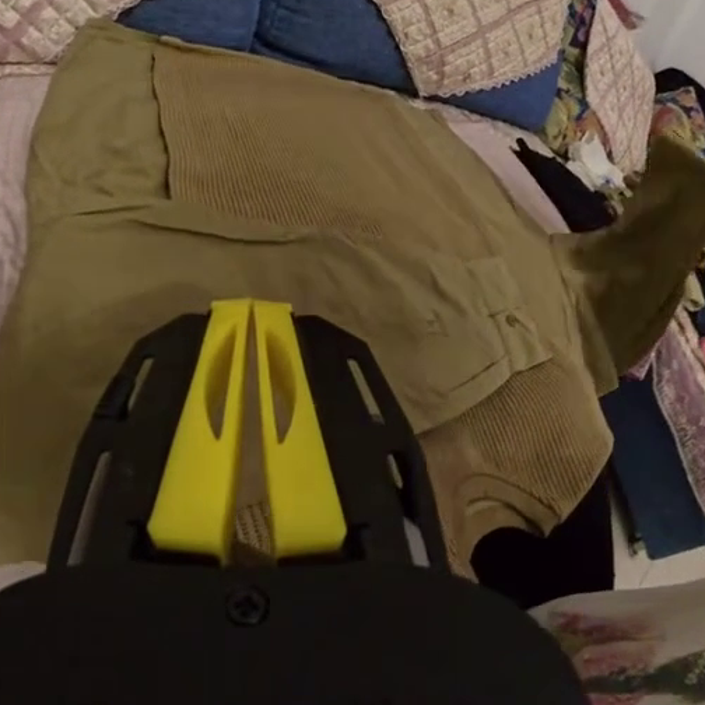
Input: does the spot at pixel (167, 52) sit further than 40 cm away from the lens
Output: Yep.
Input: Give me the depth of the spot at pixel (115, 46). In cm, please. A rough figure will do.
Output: I'd estimate 83 cm.
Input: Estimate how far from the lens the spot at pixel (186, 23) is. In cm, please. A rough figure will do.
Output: Depth: 97 cm.
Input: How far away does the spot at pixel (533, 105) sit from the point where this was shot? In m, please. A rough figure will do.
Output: 2.18 m or so.
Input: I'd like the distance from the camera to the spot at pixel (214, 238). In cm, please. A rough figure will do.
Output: Somewhere near 72 cm.
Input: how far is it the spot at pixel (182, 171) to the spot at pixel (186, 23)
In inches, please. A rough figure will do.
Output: It comes to 30 in.
